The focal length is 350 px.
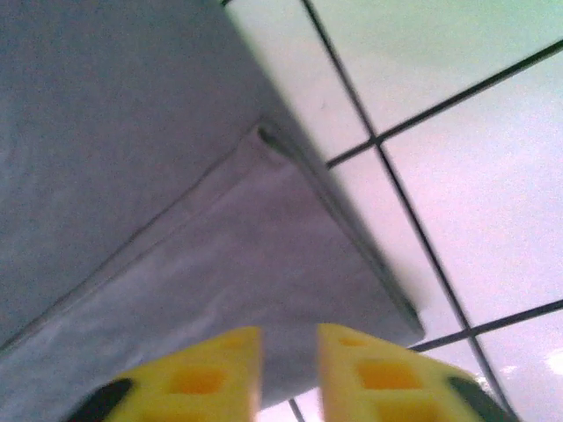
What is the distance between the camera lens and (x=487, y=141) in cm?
15.0

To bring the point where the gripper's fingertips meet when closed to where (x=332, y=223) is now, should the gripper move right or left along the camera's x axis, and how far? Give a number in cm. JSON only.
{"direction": "right", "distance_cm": 2.4}

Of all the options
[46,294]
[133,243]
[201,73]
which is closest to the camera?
[201,73]

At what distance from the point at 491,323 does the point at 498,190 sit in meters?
0.061

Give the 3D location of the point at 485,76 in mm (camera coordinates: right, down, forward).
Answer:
(87, -59, 147)

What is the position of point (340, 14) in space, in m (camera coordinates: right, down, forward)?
(0.028, -0.094, 0.161)

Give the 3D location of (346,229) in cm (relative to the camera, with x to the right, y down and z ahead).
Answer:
(3.2, 0.7, 17.1)

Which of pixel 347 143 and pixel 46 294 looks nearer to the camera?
pixel 347 143

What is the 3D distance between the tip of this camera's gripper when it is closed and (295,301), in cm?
9.2

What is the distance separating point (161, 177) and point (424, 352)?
0.548 feet

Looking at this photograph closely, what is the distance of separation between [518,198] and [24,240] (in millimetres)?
293

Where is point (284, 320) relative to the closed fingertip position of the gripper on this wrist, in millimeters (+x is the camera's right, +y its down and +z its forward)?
(0, 22, 94)

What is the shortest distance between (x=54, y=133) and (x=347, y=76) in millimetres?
184

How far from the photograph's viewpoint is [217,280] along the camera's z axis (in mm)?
196

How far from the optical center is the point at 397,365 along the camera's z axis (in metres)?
0.069

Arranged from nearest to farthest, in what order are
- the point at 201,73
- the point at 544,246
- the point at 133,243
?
1. the point at 544,246
2. the point at 201,73
3. the point at 133,243

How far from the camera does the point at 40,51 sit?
0.702ft

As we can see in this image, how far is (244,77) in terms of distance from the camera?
0.585 ft

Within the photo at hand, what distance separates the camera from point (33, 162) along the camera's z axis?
0.741 ft

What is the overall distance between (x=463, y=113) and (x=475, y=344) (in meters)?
0.106

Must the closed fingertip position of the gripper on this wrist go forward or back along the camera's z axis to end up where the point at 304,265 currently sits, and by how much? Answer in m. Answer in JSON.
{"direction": "forward", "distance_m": 0.087}

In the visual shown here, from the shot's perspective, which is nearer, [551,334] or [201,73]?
[551,334]

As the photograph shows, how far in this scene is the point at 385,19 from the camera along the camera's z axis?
156 millimetres

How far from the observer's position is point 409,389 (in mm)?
60

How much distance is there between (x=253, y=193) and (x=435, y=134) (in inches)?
3.63

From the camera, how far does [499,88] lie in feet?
0.480
